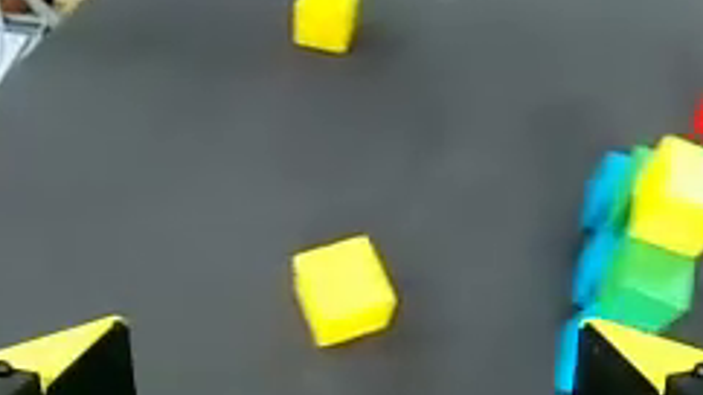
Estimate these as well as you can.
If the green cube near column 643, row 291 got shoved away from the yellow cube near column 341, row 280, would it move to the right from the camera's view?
yes
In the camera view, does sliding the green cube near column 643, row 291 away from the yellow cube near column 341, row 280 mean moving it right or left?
right
